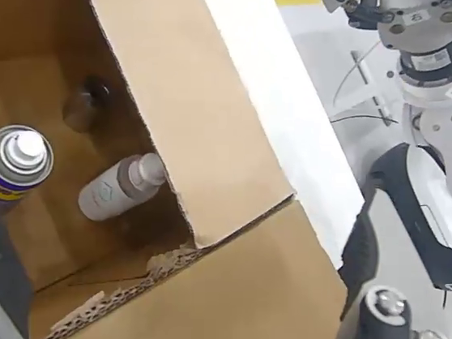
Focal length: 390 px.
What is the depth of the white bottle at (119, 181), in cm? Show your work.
Real span: about 3.7 cm
Edges: (112, 166), (132, 207)
Span in the image = sqrt((132 - 112)^2 + (207 - 166)^2) = 46 px
Depth = focal length * real span / span in the image = 390 * 3.7 / 46 = 31.4 cm
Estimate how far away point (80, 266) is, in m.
0.36
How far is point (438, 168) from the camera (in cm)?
166.9
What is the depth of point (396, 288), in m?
0.09
